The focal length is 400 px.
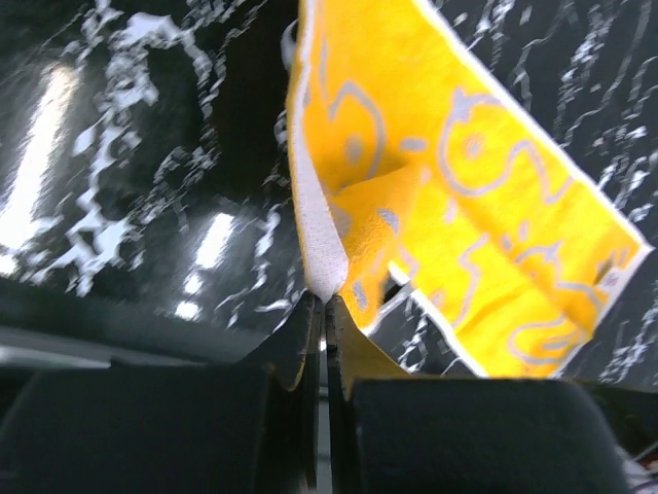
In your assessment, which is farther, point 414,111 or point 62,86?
point 414,111

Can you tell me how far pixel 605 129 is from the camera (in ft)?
1.18

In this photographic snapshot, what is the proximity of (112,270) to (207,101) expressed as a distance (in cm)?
11.2

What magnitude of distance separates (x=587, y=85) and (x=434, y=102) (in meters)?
0.16

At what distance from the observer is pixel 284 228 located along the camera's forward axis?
0.879 ft

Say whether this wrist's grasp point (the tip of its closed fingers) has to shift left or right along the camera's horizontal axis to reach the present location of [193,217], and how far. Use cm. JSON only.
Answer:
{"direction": "left", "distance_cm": 8.1}

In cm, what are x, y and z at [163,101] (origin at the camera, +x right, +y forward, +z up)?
(-9.1, 21.8, 8.2)

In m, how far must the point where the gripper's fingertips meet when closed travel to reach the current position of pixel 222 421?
0.11

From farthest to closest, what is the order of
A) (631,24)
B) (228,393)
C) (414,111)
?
(631,24), (414,111), (228,393)

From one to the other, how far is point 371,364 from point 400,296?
0.816 ft

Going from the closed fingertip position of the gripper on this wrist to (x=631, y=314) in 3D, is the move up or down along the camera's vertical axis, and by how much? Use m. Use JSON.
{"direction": "down", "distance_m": 0.057}

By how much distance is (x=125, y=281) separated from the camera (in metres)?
0.24

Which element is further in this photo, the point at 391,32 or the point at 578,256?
the point at 578,256

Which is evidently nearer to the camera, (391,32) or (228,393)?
(228,393)

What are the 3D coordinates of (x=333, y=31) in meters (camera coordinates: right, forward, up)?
(0.002, 0.239, 0.132)

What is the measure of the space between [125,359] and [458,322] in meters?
0.27

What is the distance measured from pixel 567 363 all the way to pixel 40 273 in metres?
0.50

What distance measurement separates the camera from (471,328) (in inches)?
14.41

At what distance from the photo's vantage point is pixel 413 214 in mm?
297

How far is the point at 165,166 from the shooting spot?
0.23 metres

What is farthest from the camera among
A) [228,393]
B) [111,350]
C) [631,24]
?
[631,24]

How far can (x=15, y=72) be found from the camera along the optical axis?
0.19m

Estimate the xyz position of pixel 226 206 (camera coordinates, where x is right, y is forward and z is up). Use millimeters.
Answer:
(-64, 249, 28)

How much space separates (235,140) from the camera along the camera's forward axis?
239mm

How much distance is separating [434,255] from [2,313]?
0.28 m

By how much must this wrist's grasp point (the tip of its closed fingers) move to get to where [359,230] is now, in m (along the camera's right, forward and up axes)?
(0.021, 0.111, 0.033)

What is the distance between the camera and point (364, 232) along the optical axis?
0.26 metres
